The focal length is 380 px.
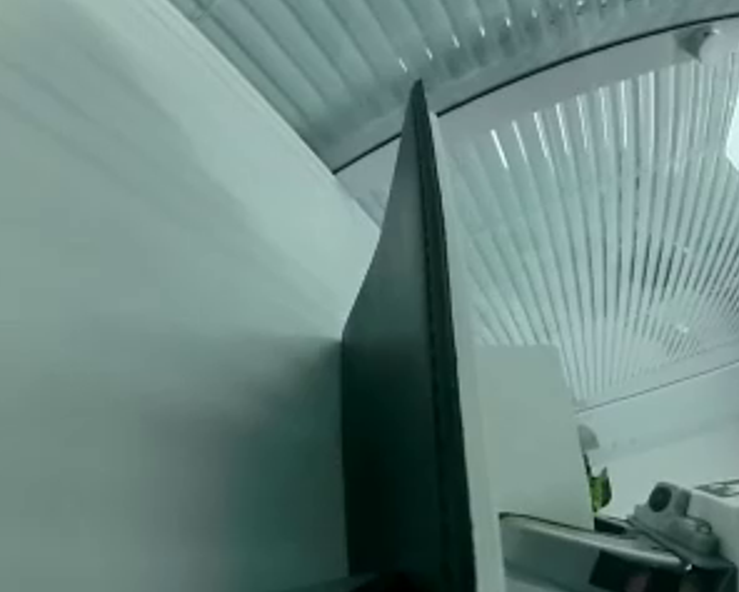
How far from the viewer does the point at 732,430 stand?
246.3 centimetres

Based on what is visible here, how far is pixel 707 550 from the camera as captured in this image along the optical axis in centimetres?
11.9

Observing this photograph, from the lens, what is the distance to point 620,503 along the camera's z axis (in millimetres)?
2672

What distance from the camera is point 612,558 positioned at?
0.130 metres

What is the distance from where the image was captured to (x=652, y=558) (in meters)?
0.122

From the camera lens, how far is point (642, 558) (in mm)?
124
